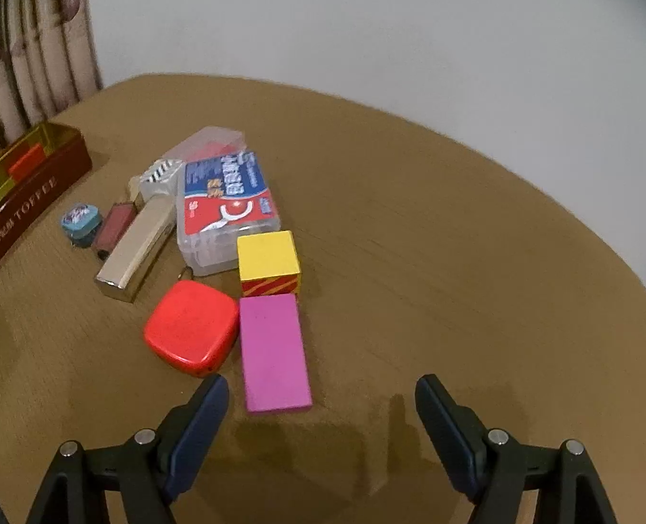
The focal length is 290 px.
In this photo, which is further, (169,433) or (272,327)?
(272,327)

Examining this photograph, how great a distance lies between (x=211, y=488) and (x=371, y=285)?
128 millimetres

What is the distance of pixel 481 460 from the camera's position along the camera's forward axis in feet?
0.187

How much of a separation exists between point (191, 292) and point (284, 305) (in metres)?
0.047

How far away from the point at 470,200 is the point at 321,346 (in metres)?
0.177

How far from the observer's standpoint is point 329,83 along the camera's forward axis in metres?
0.372

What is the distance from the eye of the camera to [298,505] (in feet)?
0.285

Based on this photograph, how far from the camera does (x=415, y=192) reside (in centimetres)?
21.6

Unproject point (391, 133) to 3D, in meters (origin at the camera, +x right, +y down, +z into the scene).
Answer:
(0.071, -0.137, 0.283)

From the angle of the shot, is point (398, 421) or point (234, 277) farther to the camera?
point (234, 277)

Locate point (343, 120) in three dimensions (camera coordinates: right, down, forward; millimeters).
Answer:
(22, -154, 291)

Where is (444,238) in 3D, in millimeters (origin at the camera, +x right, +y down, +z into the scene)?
(82, -17, 186)

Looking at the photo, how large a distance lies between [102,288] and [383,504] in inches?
7.18

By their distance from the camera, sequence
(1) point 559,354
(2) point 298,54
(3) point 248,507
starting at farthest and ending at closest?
(2) point 298,54, (1) point 559,354, (3) point 248,507

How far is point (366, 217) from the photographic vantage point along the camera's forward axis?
19.1 cm

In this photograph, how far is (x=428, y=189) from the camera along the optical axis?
0.723 ft

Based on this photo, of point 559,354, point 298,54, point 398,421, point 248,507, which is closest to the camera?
point 248,507

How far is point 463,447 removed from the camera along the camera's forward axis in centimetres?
6.2

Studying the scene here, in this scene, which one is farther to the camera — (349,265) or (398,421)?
(349,265)

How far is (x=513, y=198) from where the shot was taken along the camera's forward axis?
9.35 inches

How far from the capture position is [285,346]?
11.9 cm

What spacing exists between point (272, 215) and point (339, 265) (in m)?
0.046

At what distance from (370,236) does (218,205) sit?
0.301 feet
